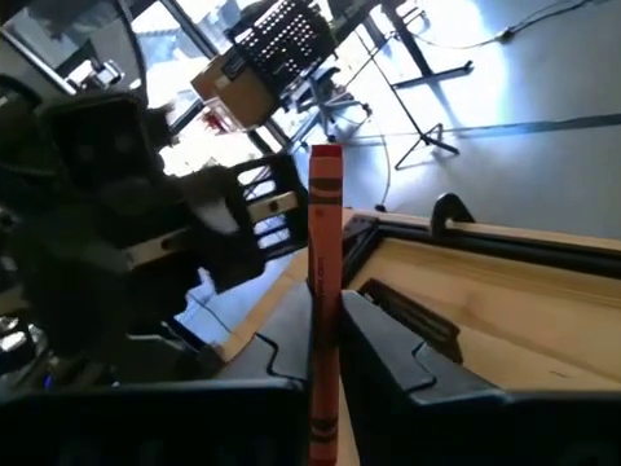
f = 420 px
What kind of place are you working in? A workshop or robotics lab
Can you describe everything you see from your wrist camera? An upright red crayon with black bands is held between two dark gripper fingers, above a light wooden surface with a black frame along it. To the left is blurry dark robotic hardware. Behind it are a grey floor, a cardboard box, a wheeled chair base, some stands and bright windows.
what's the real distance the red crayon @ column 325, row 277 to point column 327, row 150 Roughly 3 cm.
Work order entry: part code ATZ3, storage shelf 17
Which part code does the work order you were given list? ATZ3
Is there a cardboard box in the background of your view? Yes, near the top
